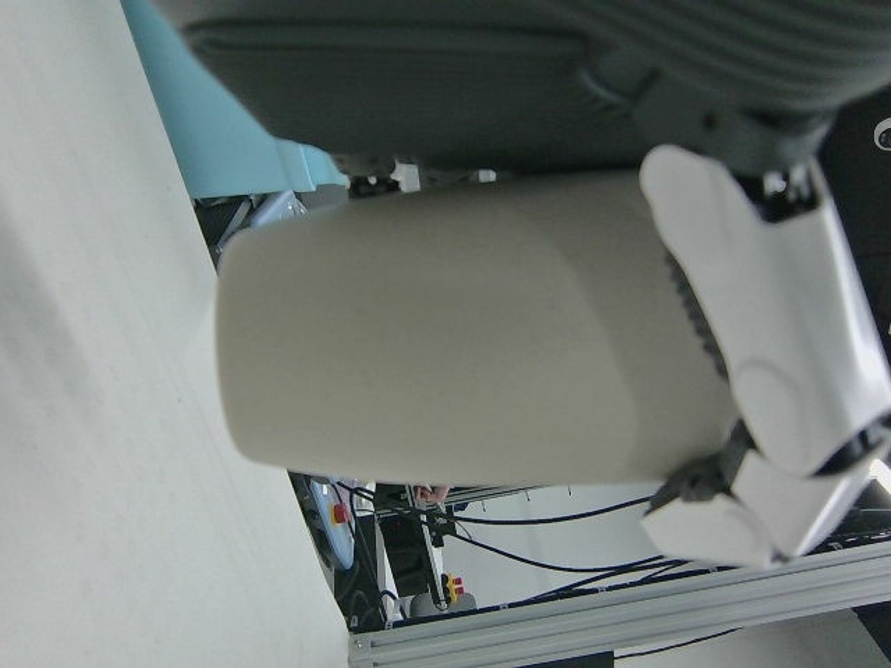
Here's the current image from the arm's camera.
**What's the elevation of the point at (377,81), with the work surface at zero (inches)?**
It's 6.5 inches up.

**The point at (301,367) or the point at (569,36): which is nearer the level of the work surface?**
The point at (301,367) is lower.

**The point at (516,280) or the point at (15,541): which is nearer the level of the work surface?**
It's the point at (15,541).

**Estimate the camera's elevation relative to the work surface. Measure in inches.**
The camera is at 6.7 inches.

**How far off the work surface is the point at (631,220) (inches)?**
Its height is 8.0 inches.

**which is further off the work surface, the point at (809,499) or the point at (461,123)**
It's the point at (809,499).

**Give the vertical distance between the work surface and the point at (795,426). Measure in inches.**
Its height is 8.3 inches.

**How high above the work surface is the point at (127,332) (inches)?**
Its height is 0.0 inches.

